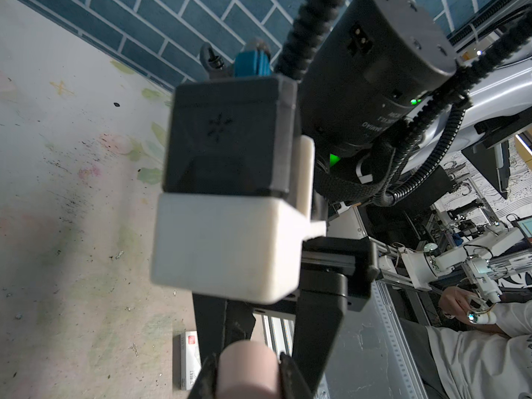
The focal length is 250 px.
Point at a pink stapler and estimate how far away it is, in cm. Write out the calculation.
Pixel: (247, 376)
Edges: (216, 382), (279, 382)
Size in the image = 279 - 216 = 63 px
Physical size ≈ 1.9 cm
Depth = focal length × physical size / size in the image = 250 × 1.9 / 63 = 7.5 cm
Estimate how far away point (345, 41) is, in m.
0.106
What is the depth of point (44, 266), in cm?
24.1
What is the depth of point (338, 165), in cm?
15.0
